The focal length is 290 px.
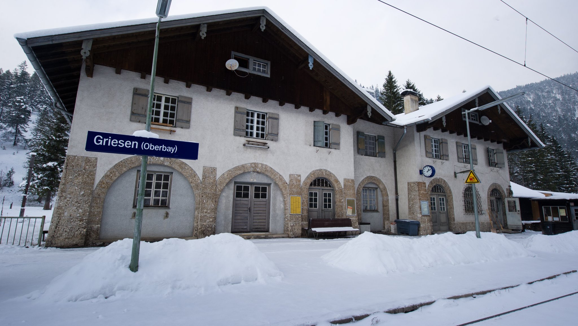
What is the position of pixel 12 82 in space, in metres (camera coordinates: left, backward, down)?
(57.37, -59.88, -16.65)

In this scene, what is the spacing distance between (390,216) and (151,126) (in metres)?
12.5

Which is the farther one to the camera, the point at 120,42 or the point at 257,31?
the point at 257,31

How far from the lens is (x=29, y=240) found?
9.41 m

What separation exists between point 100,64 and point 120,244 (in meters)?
7.16

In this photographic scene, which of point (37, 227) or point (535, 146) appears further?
point (535, 146)

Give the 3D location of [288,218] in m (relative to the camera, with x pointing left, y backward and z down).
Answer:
(0.01, -11.95, 2.32)

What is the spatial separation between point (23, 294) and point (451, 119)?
19.3m

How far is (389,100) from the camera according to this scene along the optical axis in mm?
34438

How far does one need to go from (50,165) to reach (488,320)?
95.8ft

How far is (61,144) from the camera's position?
2412 cm

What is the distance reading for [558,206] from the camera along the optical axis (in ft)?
49.3

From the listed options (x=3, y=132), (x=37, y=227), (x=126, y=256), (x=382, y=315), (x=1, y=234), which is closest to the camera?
(x=382, y=315)

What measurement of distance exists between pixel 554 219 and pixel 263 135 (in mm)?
15884

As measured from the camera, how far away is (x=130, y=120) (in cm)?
984

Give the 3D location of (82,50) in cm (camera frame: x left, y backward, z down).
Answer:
(604, -843, -328)

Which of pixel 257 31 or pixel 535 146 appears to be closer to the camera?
pixel 257 31

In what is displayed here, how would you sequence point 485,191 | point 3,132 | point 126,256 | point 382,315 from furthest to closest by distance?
point 3,132
point 485,191
point 126,256
point 382,315

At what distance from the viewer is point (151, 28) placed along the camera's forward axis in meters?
9.13

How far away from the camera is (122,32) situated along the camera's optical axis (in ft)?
28.8

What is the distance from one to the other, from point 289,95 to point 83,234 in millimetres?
8897

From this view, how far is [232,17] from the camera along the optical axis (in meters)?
10.6

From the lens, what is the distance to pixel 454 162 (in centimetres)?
1742
